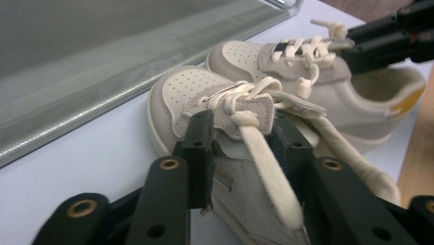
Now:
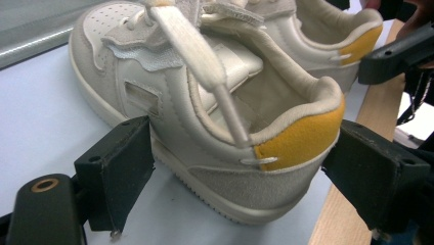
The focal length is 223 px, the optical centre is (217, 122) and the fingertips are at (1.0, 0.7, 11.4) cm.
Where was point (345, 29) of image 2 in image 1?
[394, 85]
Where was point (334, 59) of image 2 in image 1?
[386, 115]
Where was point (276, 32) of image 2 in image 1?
[333, 93]
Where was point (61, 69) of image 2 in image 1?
[136, 120]
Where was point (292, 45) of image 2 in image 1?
[348, 104]
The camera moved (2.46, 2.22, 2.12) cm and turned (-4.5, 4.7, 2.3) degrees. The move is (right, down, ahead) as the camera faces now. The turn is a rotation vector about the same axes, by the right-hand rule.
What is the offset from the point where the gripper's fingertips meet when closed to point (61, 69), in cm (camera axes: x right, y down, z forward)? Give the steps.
Match in image 1: (136, 120)
Lens distortion: small
Corrected for the turn = (136, 120) rotated by (4.5, -4.7, -2.3) degrees = (114, 106)
Parallax in x = 114 - 61 = 53 px
Pixels from centre = 114 - 217 = -103 px
Depth = (focal length * move right - pixels from centre * move ahead) / parallax = (223 * 2.46 - (-103) * 2.12) / 53 = (548.58 - (-218.36)) / 53 = 766.94 / 53 = 14.5 cm
Right of the camera = (x - centre x) * depth / focal length = (61 - 217) * 14.5 / 223 = -10.1 cm
Down from the camera = (y - centre y) * depth / focal length = (69 - 122) * 14.5 / 223 = -3.4 cm
From the fingertips = (right, down, depth) - fingertips = (-10.1, -3.4, 14.5) - (1.0, 0.7, 11.4) = (-11.1, -4.1, 3.1) cm
Between the fingers? no
